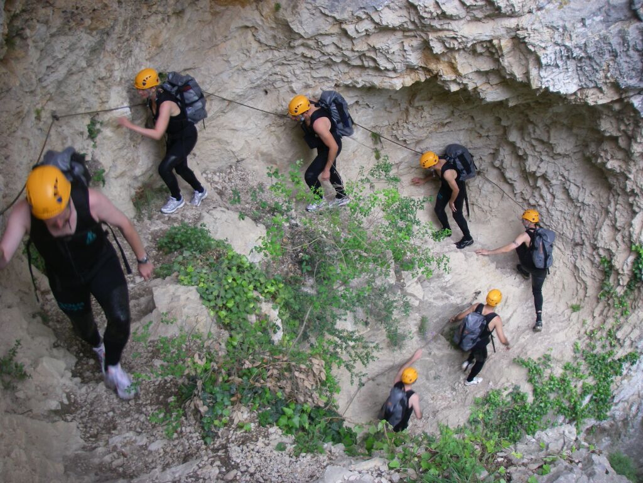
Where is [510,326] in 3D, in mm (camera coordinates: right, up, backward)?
(2662, -1191, -7156)

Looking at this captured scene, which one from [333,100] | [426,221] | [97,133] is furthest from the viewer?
[426,221]

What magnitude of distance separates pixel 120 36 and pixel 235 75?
4.77 feet

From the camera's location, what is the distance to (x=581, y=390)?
6.64 m

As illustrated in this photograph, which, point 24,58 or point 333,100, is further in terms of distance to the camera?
point 333,100

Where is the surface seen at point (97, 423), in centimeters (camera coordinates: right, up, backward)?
(-168, -136, -380)

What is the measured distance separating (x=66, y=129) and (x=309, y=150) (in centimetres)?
304

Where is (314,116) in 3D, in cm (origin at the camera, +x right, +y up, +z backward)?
(-8, 145, -590)

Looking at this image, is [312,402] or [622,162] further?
[622,162]

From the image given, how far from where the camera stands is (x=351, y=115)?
697 cm

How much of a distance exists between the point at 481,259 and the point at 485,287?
0.45 metres

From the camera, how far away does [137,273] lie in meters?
5.07

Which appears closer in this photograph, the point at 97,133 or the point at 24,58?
the point at 24,58

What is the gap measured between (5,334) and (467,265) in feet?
19.1

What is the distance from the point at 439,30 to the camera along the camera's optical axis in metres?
5.90

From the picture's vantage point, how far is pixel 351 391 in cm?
623

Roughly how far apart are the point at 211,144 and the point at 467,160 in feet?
11.6

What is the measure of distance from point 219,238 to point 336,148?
1.78 m

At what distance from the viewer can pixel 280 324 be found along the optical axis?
5000 mm

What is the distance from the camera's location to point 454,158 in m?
7.14

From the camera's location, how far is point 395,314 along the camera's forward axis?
6.73 metres

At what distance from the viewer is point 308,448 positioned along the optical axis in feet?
12.8

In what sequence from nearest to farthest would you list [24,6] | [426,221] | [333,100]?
1. [24,6]
2. [333,100]
3. [426,221]
